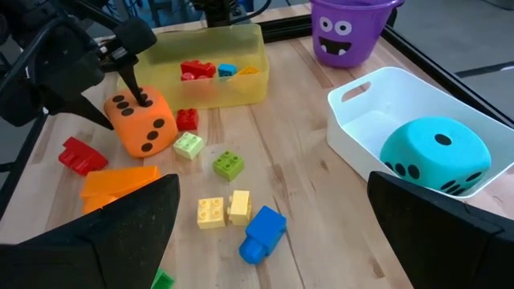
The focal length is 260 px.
Express the location of the die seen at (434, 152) relative to the camera as a 3D vector in cm, with the axes being x right, y forward, z up.
=> (18.9, 27.4, -1.0)
